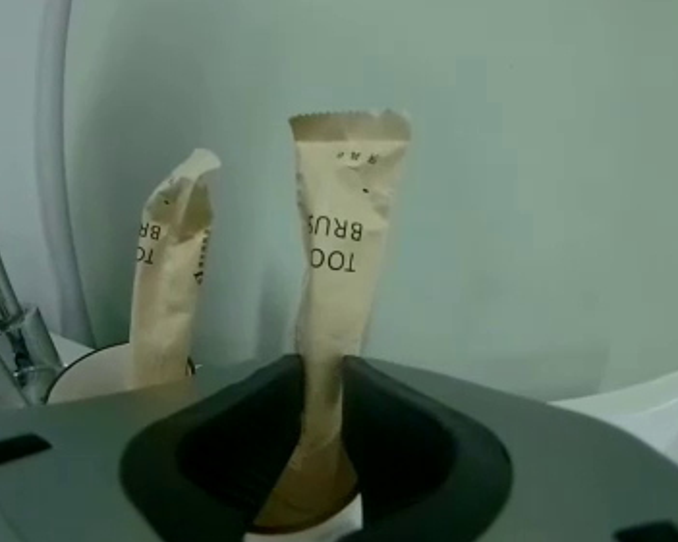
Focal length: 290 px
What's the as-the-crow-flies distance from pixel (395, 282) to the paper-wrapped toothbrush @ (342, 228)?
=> 19.7 cm
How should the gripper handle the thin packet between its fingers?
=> Hold it gently but securely so the wrapper doesn't tear or crumple.
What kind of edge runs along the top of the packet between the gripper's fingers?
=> Zigzag, serrated edge
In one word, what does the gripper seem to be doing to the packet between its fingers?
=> Grasping
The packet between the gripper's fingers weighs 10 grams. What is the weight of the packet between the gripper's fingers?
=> 10 grams
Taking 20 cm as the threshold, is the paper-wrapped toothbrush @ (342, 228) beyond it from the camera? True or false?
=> false
